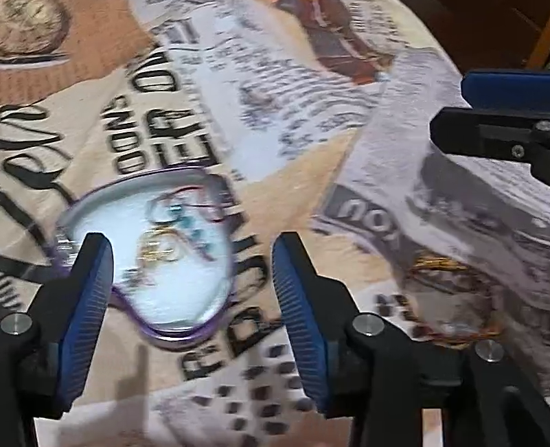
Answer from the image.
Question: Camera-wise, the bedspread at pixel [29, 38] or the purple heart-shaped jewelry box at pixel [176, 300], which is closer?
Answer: the purple heart-shaped jewelry box

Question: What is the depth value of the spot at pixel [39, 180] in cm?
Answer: approximately 25.2 centimetres

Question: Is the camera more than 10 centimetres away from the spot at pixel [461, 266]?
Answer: yes

